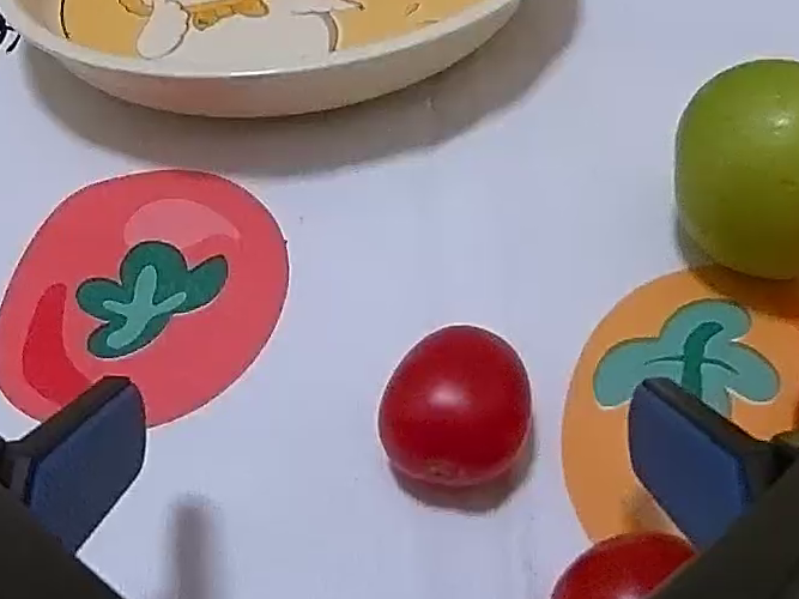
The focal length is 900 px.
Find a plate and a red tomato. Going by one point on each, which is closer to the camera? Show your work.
Plate: at (485, 17), depth ≈ 23.7 cm
Red tomato: at (453, 406), depth ≈ 16.5 cm
Depths: 16.5 < 23.7
Answer: red tomato
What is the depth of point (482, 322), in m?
0.206
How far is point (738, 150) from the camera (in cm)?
18.9
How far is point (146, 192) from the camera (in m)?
0.243
